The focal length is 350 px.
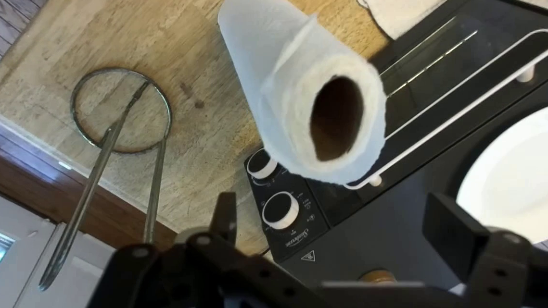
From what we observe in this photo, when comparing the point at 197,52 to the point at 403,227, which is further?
the point at 197,52

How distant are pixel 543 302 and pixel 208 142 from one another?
0.44 metres

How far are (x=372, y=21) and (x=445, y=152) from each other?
21.6cm

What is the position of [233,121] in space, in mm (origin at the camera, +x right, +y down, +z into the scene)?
(-58, -46, 501)

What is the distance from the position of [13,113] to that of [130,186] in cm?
17.6

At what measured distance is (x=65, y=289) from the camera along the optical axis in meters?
1.46

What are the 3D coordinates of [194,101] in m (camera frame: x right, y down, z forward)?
(-0.108, -0.072, 0.476)

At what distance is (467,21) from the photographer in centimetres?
40.7

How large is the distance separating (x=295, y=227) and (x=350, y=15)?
0.27 meters

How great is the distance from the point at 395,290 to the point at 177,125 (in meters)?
0.44

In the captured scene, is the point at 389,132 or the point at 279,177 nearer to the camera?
the point at 389,132

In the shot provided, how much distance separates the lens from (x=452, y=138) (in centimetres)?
32.8

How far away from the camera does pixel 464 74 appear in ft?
1.12

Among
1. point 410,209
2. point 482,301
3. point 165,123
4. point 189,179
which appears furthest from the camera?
point 189,179

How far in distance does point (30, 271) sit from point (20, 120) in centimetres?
126.0

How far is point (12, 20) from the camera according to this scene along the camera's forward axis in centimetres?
119.0

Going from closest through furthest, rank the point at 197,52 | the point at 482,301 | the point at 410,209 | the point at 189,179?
the point at 482,301, the point at 410,209, the point at 197,52, the point at 189,179

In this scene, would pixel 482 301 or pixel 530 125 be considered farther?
pixel 530 125

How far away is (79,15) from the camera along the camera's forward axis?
400 mm

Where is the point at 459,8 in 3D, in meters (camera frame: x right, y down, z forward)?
(0.220, -0.172, 0.429)

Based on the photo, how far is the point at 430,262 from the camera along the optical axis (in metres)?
0.41

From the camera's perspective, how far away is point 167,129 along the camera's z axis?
488 millimetres

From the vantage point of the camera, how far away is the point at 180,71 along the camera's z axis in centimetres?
45.3
